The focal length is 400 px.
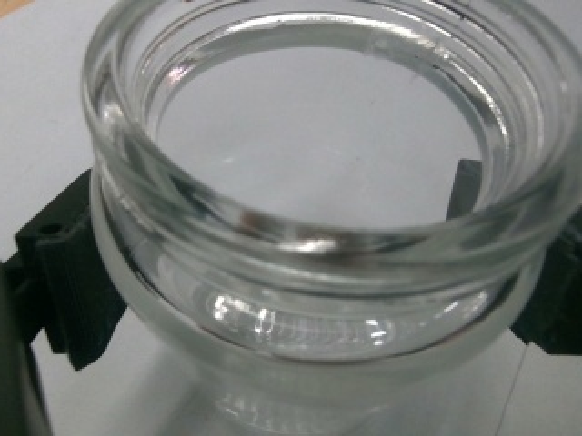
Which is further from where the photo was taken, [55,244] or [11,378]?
[55,244]

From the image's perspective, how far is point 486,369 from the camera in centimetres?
12.8

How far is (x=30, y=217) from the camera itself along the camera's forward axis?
150mm

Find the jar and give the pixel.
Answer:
(346, 118)

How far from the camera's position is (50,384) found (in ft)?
0.389

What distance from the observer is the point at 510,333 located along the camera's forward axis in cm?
13.4

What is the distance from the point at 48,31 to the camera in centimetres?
21.2

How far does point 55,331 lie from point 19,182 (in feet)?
0.371

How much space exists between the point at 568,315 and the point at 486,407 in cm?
6.1

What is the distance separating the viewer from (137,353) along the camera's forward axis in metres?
0.125

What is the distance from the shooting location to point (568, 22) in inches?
9.27

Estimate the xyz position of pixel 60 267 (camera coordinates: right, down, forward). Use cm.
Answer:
(-4.2, 0.9, 7.0)

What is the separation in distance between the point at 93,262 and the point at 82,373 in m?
0.065

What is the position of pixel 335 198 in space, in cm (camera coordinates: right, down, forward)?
(1.8, -0.8, 16.2)

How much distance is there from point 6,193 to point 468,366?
184mm

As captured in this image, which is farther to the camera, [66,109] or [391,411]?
[66,109]

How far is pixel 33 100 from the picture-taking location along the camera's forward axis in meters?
0.183

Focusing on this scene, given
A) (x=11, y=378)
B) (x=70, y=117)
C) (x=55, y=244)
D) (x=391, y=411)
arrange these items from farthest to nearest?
(x=70, y=117)
(x=391, y=411)
(x=55, y=244)
(x=11, y=378)
